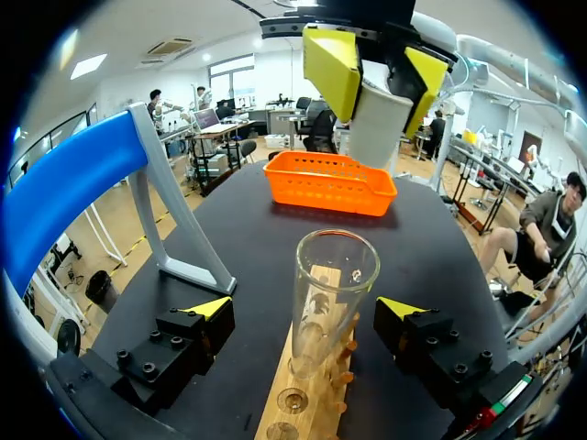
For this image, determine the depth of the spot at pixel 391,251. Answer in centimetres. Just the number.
33.5
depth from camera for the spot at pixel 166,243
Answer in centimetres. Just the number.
34.2
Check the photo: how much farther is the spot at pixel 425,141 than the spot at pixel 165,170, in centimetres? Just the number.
329.8
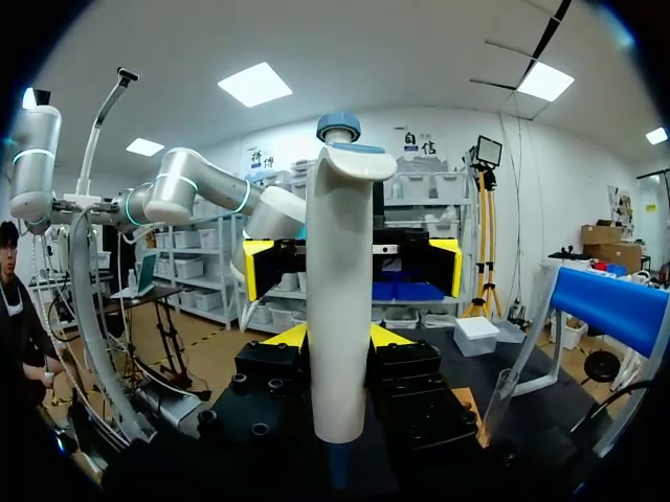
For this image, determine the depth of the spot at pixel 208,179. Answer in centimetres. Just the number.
48.9
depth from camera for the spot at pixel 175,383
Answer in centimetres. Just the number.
97.5
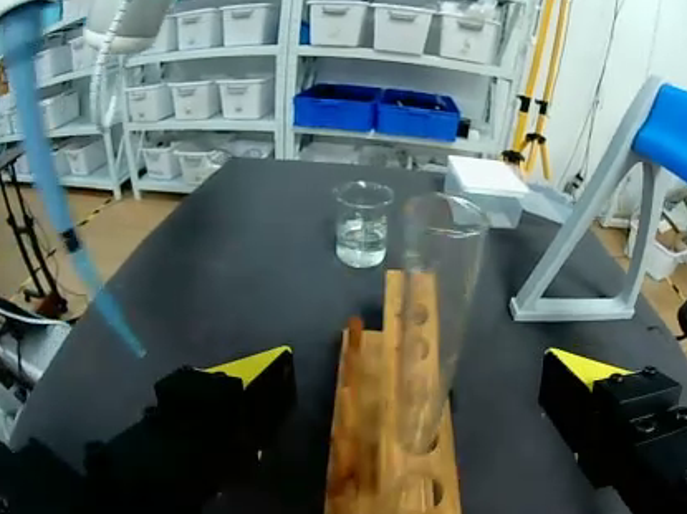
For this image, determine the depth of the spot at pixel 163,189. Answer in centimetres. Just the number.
212.3
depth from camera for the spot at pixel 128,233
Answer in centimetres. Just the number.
183.3
